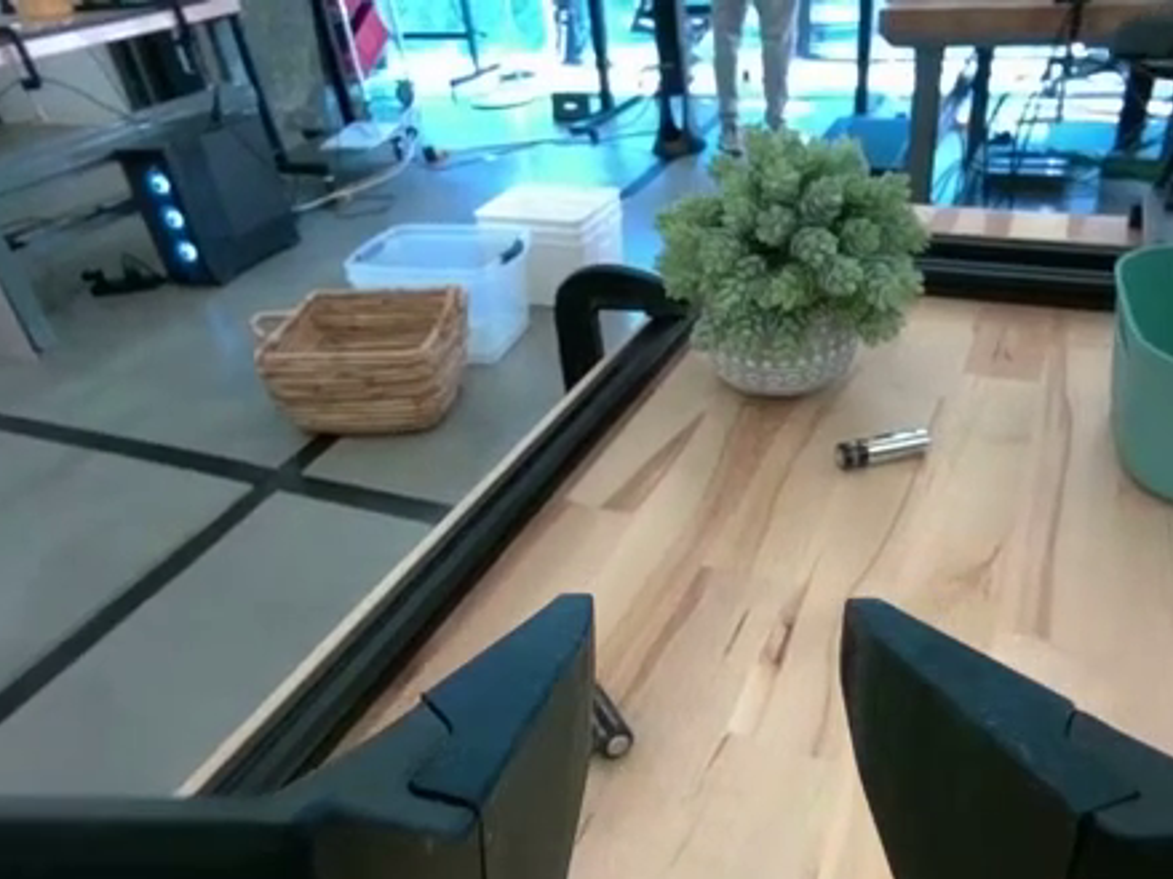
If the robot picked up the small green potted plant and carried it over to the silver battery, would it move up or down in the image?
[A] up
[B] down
B
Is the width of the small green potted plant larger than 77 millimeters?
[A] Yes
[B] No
A
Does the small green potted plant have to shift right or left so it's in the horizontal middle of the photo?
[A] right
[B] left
B
